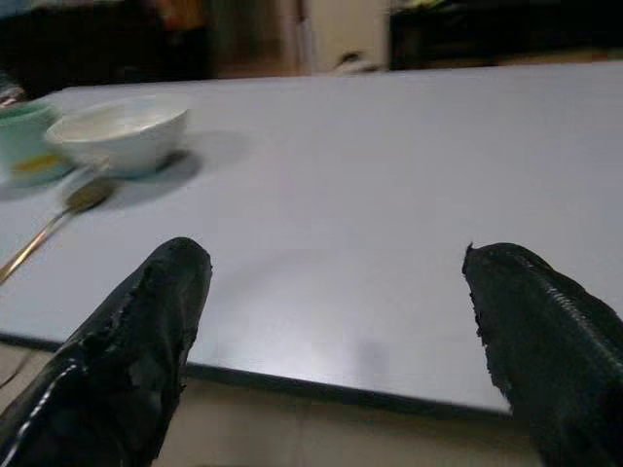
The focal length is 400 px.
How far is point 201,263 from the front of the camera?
9.7cm

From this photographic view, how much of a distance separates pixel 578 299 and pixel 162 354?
0.07 m

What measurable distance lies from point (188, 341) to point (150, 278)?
0.060ft

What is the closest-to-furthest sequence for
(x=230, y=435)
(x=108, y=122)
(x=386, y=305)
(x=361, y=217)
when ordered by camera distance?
1. (x=386, y=305)
2. (x=361, y=217)
3. (x=108, y=122)
4. (x=230, y=435)

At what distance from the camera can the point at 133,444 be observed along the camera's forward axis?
0.209 feet

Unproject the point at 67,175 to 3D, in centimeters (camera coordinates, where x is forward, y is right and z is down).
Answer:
(50.6, -31.4, -6.6)

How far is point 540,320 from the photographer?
0.07m

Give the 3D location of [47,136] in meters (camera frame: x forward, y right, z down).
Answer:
(0.457, -0.307, -0.105)

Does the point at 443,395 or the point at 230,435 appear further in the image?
the point at 230,435

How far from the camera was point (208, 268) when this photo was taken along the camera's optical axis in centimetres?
10.2

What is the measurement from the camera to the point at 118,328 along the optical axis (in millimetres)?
64

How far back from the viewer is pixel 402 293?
0.873ft

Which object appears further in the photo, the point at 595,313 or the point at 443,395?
the point at 443,395

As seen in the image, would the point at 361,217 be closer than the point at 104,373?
No

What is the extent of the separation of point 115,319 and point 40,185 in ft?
1.70

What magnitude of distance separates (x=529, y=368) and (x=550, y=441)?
0.01 metres

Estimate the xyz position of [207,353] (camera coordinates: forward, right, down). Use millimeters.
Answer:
(243, -64, 78)

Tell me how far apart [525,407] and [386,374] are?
0.15m

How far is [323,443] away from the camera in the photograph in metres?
0.84

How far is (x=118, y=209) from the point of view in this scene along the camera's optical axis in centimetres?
41.5

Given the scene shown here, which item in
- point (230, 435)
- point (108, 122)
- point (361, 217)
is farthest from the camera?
point (230, 435)

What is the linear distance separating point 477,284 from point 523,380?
2.5cm

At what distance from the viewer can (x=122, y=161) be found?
41.5 cm
